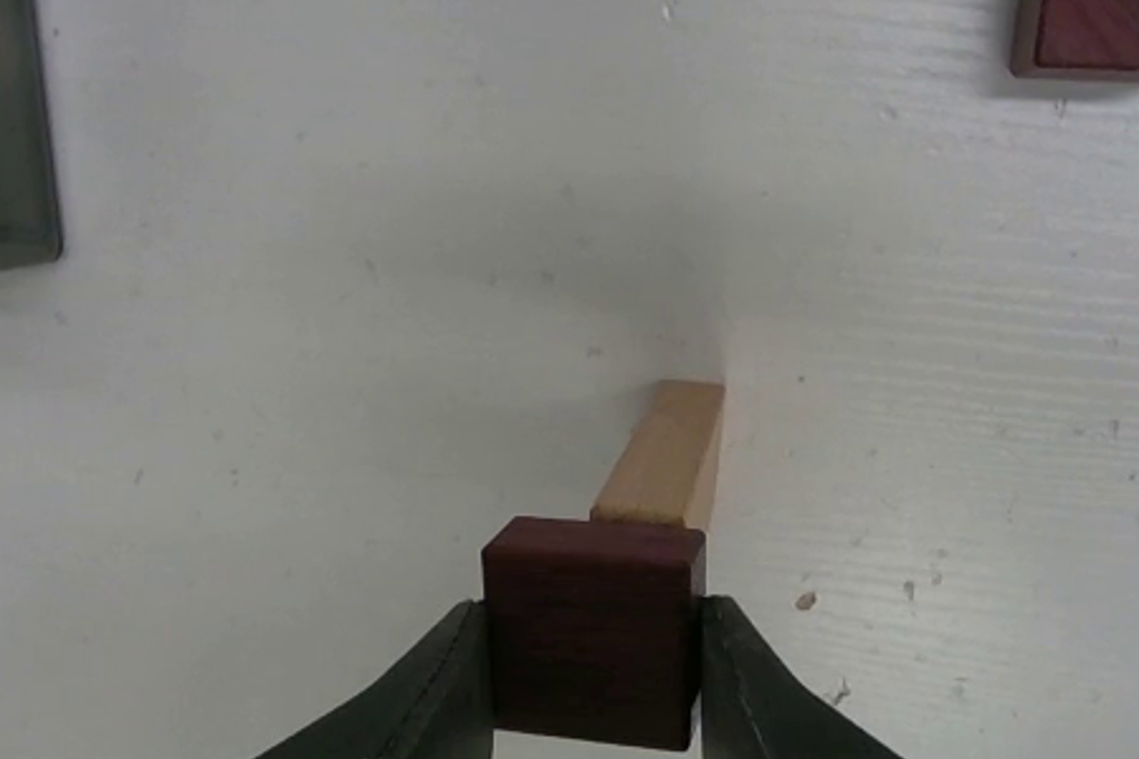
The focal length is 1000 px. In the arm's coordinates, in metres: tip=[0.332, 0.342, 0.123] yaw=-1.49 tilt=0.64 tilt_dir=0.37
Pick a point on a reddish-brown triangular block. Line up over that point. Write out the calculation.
Reddish-brown triangular block: pixel (1099, 6)
Going straight down, the gripper lands at: (600, 619)
Offset right in the image ≈ 0.074 m
Offset up in the image ≈ 0.091 m
Image right, in the arm's axes = (cos(yaw), sin(yaw)) = (cos(-1.49), sin(-1.49)) = (0.081, -0.997)
Image up, in the arm's axes = (-sin(yaw), cos(yaw)) = (0.997, 0.081)
Move = offset right × image right + offset up × image up = 0.074 × (0.081, -0.997) + 0.091 × (0.997, 0.081) = (0.097, -0.066) m
Target = tip + move = (0.332, 0.342) + (0.097, -0.066) = (0.429, 0.276) m
Length of the move = √(0.097² + (-0.066)²) = 0.117 m
Lined up before moving (within 0.02 m)? 0.117 ≥ 0.02, so no
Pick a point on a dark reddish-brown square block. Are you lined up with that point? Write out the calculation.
Dark reddish-brown square block: pixel (598, 631)
Going straight down, the gripper lands at: (600, 619)
Offset right in the image ≈ 0.002 m
Offset up in the image ≈ 0.002 m
Image right, in the arm's axes = (cos(yaw), sin(yaw)) = (cos(-1.49), sin(-1.49)) = (0.081, -0.997)
Image up, in the arm's axes = (-sin(yaw), cos(yaw)) = (0.997, 0.081)
Move = offset right × image right + offset up × image up = 0.002 × (0.081, -0.997) + 0.002 × (0.997, 0.081) = (0.002, -0.002) m
Target = tip + move = (0.332, 0.342) + (0.002, -0.002) = (0.334, 0.340) m
Length of the move = √(0.002² + (-0.002)²) = 0.003 m
Lined up (within 0.02 m)? 0.003 < 0.02, so yes
